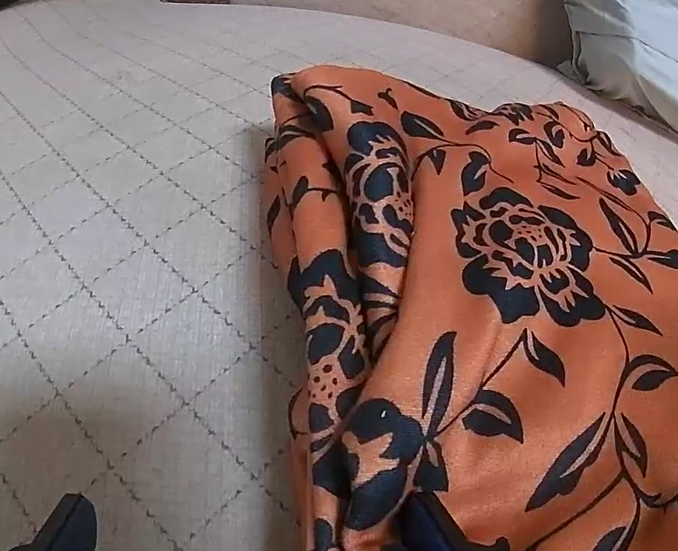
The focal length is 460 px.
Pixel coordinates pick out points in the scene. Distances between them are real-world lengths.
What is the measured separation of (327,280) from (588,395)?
0.091m

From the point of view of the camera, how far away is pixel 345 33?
46.1cm

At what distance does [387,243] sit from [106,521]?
12.9 centimetres

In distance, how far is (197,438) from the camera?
150 millimetres

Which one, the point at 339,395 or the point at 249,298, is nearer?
the point at 339,395

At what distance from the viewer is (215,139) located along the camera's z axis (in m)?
0.286

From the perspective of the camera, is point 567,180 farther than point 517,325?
Yes

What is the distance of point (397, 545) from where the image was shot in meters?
0.091

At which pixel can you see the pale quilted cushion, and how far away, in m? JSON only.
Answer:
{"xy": [20, 312], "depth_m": 0.172}

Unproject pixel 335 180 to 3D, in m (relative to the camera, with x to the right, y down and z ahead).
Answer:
(0.000, -0.035, 0.169)

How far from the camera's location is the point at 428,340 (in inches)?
4.84

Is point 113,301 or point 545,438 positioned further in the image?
point 113,301

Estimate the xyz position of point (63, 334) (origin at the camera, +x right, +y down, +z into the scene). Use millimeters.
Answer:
(-114, 21, 168)

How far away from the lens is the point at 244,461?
0.483 ft

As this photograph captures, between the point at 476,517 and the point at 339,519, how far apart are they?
0.126 feet

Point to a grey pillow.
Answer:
(637,4)

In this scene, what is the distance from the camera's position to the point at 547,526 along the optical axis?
10.4cm

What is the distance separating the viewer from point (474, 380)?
124mm

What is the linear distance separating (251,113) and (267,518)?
268 millimetres
